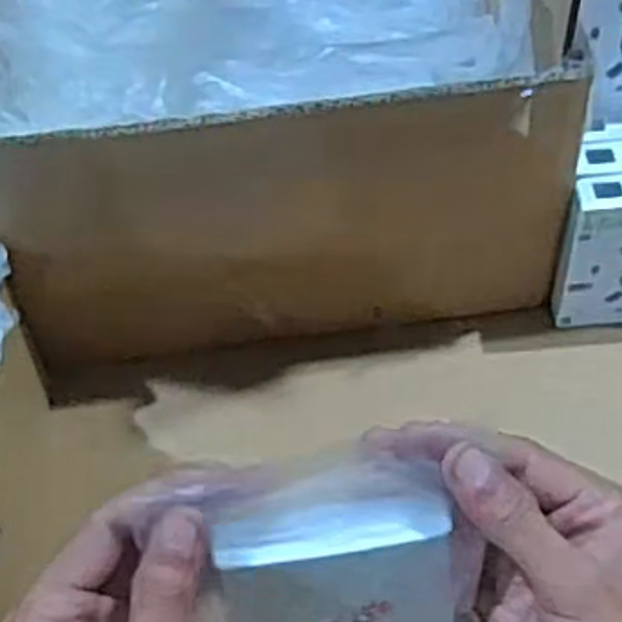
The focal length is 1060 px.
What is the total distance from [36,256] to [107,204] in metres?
0.045

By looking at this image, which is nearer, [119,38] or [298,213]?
[298,213]

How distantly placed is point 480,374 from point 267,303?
108 millimetres

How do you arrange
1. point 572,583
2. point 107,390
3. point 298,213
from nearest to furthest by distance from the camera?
point 572,583 → point 298,213 → point 107,390

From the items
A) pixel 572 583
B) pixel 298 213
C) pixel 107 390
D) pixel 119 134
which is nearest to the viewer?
pixel 572 583

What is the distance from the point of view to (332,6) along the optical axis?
0.557 metres

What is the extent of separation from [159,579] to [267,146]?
0.593 feet

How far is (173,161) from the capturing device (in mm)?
433

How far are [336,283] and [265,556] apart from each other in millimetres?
173

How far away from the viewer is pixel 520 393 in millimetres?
498

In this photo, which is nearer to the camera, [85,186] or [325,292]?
[85,186]

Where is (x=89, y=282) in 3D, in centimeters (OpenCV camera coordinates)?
(-10.0, -1.3, 48.1)

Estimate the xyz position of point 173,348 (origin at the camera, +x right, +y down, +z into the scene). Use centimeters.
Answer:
(-6.6, 1.8, 51.6)

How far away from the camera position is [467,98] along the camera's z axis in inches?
16.60

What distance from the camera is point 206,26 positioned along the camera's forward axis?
0.558m

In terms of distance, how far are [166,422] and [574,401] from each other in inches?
7.64

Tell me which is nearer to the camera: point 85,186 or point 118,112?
point 85,186

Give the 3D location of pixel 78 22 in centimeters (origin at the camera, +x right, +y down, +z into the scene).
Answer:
(-11.9, -14.8, 55.3)

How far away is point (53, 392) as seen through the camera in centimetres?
51.7

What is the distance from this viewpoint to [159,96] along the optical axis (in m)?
0.531

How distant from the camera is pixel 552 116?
428mm

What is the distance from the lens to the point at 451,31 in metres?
0.499
